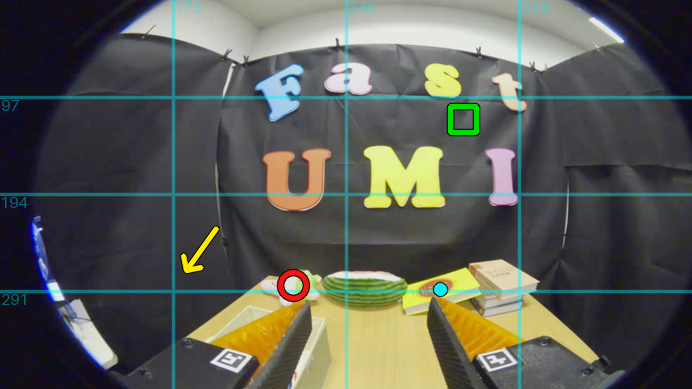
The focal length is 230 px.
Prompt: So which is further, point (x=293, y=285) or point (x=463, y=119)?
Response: Point (x=463, y=119).

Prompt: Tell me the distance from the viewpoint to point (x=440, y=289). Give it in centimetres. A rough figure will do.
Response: Roughly 68 cm.

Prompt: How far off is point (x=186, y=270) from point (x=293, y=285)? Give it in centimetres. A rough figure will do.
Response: Roughly 60 cm.

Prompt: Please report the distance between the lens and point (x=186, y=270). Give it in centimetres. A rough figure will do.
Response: Roughly 82 cm.

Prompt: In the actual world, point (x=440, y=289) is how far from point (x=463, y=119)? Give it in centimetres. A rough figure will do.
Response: Roughly 90 cm.

